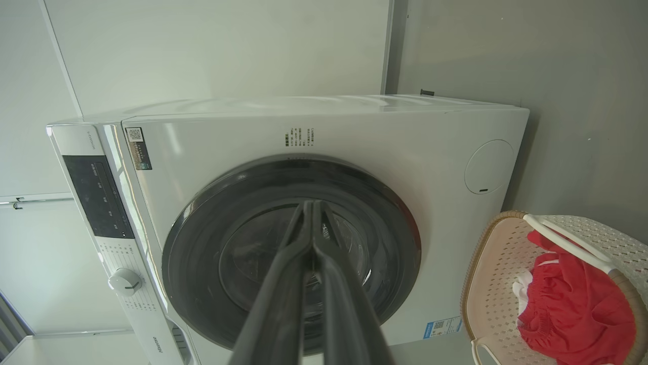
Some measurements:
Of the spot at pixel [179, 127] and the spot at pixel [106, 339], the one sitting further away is the spot at pixel [106, 339].
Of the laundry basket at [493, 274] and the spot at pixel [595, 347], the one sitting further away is the laundry basket at [493, 274].
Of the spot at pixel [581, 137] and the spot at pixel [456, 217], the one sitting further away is the spot at pixel [456, 217].
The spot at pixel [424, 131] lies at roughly 16.9 inches from the camera.
